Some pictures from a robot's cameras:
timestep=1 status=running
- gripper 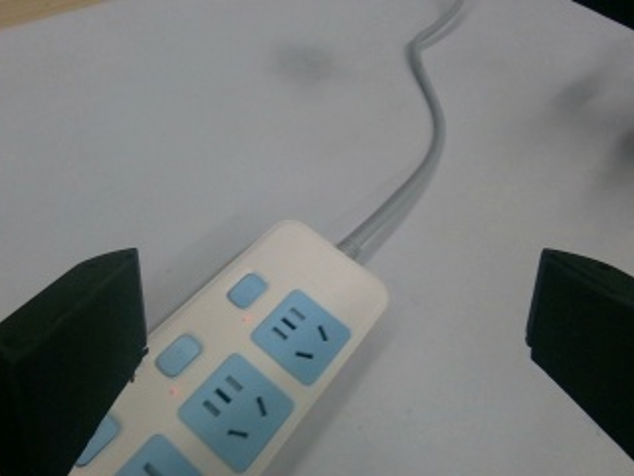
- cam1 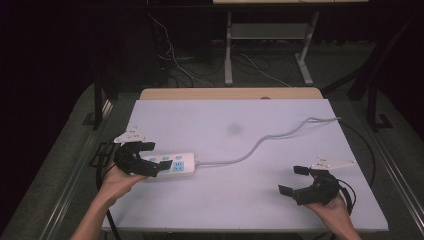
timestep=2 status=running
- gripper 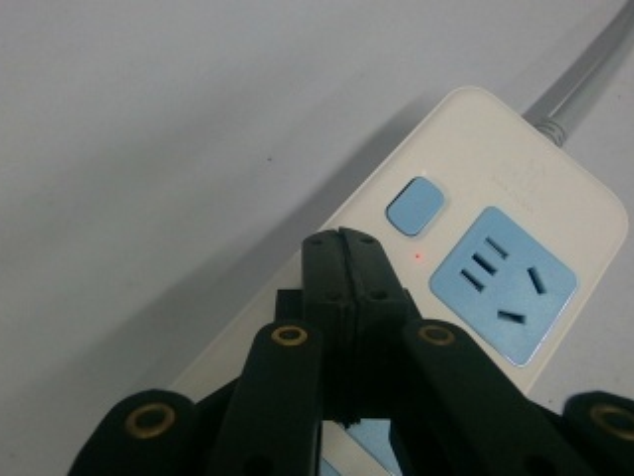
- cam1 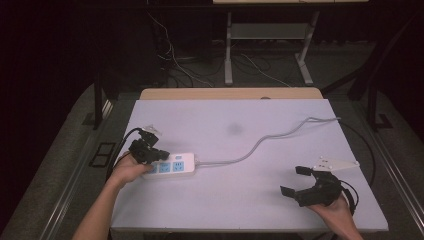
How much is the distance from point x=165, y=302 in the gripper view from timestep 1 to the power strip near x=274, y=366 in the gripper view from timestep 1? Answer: approx 7.3 cm
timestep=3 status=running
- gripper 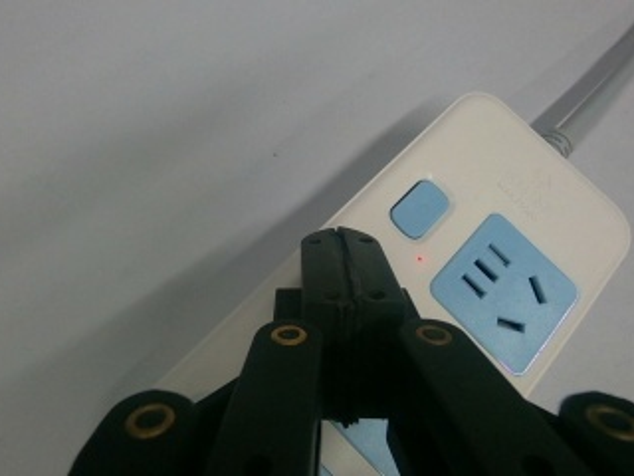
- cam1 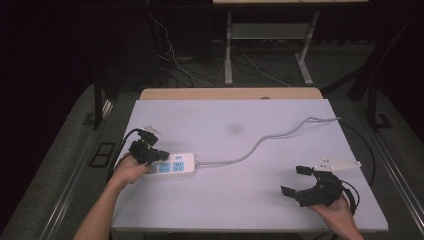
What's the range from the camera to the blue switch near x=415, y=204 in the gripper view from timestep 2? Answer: 12.9 cm or so.
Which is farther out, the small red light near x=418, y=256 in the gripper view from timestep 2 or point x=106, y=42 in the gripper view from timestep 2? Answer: point x=106, y=42 in the gripper view from timestep 2
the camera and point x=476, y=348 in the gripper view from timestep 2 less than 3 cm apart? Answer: No
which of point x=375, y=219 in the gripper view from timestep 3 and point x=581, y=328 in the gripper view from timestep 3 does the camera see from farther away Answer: Point x=581, y=328 in the gripper view from timestep 3.
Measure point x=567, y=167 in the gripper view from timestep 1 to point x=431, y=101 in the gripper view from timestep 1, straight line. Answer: Close to 11.9 cm.
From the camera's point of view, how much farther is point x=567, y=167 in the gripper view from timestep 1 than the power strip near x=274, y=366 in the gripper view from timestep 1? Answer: Depth difference is 16.5 cm.
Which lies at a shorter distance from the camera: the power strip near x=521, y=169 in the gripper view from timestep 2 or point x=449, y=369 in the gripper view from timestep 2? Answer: Point x=449, y=369 in the gripper view from timestep 2 is closest.
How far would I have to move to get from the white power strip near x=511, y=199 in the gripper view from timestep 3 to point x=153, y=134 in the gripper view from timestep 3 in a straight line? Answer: 12.0 cm or so.
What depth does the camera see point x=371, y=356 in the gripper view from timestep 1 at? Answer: About 22.6 cm.
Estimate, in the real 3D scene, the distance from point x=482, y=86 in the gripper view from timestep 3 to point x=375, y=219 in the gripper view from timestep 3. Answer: 9.5 cm
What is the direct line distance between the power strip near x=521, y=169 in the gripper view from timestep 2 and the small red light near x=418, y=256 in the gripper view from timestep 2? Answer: Roughly 4.7 cm.
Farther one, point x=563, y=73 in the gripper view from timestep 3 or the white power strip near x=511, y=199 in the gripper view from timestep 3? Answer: The farther one is point x=563, y=73 in the gripper view from timestep 3.
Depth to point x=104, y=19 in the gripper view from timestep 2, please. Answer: I'd estimate 15.9 cm.
